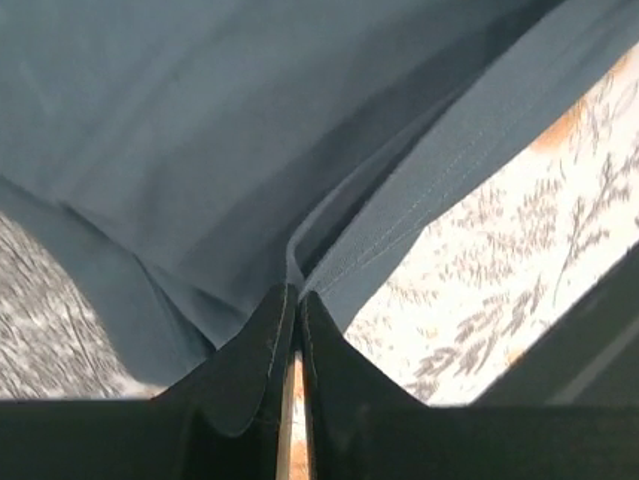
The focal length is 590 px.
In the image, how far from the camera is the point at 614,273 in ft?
1.12

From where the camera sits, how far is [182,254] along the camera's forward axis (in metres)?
0.21

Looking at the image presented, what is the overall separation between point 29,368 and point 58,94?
10.7cm

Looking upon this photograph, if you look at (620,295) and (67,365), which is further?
(620,295)

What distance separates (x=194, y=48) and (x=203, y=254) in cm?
7.4

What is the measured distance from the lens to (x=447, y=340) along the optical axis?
30.4cm

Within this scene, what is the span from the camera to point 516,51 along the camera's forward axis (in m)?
0.20

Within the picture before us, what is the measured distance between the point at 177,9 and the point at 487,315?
216 mm

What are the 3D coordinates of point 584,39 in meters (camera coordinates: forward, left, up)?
(0.211, -0.096, 0.072)

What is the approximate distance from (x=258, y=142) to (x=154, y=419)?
7.30 inches

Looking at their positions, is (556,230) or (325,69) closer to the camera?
(325,69)

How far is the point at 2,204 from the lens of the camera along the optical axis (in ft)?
0.62

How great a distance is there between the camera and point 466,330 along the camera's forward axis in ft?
1.01

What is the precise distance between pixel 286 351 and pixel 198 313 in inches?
5.03

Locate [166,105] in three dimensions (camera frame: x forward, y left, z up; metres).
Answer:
(0.190, 0.051, 0.044)

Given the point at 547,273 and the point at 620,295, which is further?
the point at 620,295

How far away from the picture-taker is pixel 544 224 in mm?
302

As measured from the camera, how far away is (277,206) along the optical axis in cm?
22.2

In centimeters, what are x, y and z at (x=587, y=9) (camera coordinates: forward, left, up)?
(20.6, -9.4, 8.1)

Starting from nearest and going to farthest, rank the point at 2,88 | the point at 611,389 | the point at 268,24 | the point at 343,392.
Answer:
the point at 343,392 → the point at 2,88 → the point at 268,24 → the point at 611,389

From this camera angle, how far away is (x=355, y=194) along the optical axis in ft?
0.69

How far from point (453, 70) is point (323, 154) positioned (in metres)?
0.06

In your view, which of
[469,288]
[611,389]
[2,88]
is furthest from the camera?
[611,389]
